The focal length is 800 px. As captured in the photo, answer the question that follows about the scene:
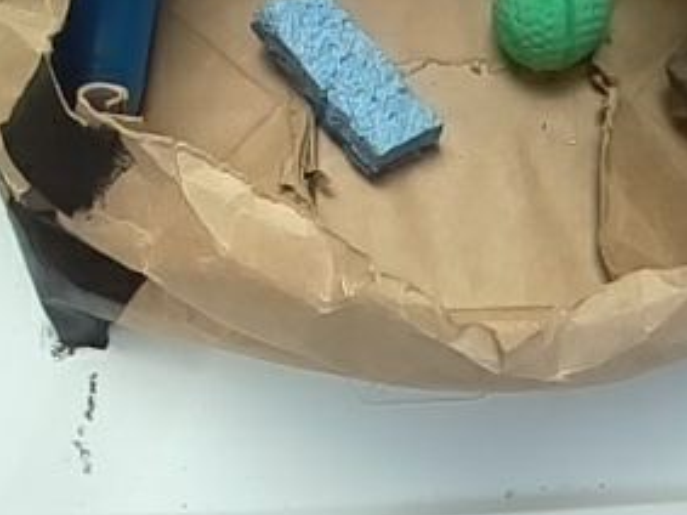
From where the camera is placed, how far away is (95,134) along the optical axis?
189 millimetres

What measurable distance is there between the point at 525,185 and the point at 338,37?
0.09m

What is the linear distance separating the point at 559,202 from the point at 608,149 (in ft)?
0.08

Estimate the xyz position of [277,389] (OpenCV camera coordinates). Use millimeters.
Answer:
(-23, 46, 282)

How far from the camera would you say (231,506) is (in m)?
0.27

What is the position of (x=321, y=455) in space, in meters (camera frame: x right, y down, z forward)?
(-0.007, 0.069, 0.276)

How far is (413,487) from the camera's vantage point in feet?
0.90

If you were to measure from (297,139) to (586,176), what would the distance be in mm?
106

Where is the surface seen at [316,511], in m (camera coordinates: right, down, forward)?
(-0.009, 0.088, 0.272)

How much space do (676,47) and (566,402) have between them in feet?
0.46

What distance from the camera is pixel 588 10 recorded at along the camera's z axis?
10.99 inches

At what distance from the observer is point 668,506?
0.896ft

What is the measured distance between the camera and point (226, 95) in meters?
0.30

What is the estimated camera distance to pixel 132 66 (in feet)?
0.95

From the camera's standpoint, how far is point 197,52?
309 millimetres

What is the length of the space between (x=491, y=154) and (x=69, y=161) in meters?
0.16

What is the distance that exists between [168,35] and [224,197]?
0.15m

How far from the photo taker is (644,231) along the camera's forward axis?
0.29 m
